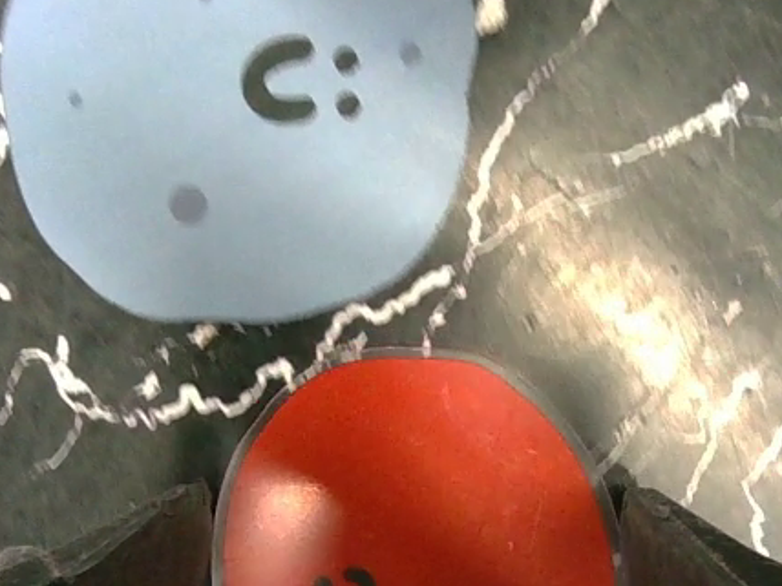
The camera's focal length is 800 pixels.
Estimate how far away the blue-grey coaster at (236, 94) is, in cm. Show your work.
Physical size ~ 8.1 cm
Edge pixels: (13, 144), (464, 144)
Apparent size = 464 - 13 = 451 px
Distance = focal length * physical size / apparent size = 800 * 8.1 / 451 = 14.4 cm
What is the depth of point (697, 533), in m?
0.115
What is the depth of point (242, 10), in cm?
13.8
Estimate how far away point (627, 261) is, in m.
0.146
